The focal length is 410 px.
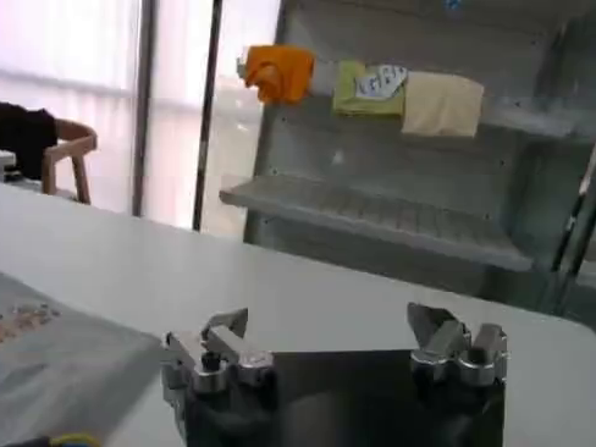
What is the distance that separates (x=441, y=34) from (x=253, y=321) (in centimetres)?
129.6

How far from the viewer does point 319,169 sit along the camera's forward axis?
151.8 cm

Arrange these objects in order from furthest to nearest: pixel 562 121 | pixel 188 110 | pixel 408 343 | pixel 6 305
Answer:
pixel 188 110 > pixel 562 121 > pixel 408 343 > pixel 6 305

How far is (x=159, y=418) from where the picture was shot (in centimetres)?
29.0

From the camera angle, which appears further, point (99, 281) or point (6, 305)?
point (99, 281)

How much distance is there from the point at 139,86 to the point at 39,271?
5.419 feet

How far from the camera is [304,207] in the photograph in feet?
3.897

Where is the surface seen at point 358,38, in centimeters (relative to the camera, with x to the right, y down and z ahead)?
(21.4, -65.1, 142.3)

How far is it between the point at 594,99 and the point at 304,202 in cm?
78.3

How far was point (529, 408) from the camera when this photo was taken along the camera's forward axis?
0.355 meters

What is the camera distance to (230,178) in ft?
4.294

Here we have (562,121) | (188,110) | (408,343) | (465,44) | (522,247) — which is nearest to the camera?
(408,343)

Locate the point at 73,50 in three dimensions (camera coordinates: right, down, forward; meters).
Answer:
(-1.071, -0.826, 2.002)

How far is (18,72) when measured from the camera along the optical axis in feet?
6.947

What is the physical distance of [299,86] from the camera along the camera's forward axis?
1095 mm

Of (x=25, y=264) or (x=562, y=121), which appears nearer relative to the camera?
(x=25, y=264)

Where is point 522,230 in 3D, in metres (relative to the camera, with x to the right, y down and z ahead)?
(0.707, 0.021, 1.232)

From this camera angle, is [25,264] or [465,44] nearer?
[25,264]

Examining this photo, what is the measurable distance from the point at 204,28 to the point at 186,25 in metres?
0.089

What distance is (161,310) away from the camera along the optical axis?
427 millimetres

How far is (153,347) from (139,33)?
1862mm

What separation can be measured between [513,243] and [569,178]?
268 millimetres

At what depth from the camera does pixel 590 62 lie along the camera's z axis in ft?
3.224
